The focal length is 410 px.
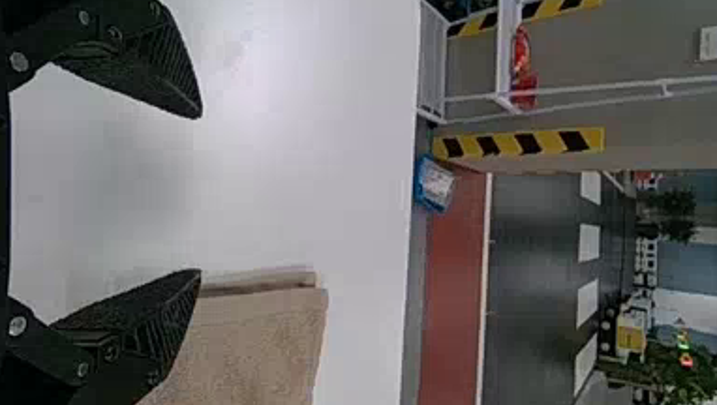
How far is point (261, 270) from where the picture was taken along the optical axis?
297 mm

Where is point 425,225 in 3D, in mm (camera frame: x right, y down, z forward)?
(356, 126, 2200)

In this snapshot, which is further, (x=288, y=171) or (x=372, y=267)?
(x=372, y=267)

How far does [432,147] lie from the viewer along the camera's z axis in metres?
2.180

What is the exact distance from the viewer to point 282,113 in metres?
0.308

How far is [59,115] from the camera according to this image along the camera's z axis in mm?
196

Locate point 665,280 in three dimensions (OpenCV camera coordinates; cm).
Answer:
(932.1, 236.9, 1246.8)

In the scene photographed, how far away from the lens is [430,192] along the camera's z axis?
200.2 centimetres

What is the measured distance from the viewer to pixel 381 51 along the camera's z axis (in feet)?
1.325

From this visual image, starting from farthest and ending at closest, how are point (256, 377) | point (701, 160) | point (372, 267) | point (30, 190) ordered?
point (701, 160)
point (372, 267)
point (256, 377)
point (30, 190)

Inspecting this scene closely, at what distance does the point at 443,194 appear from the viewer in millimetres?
2022

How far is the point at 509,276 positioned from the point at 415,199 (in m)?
1.777

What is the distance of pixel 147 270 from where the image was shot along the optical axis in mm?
233

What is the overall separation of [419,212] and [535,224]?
2335 millimetres

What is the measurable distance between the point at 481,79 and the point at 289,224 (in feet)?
6.389

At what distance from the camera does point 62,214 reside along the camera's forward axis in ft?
0.650

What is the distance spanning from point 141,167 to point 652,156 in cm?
220.1

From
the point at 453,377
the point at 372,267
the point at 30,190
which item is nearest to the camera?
the point at 30,190

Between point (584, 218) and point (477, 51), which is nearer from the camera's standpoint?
point (477, 51)

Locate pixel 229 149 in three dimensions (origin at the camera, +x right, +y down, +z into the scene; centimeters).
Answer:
(-8.7, -3.6, 27.3)

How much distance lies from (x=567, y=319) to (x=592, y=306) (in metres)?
1.905

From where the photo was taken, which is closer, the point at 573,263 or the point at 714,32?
the point at 714,32

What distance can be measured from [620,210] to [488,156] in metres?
9.621
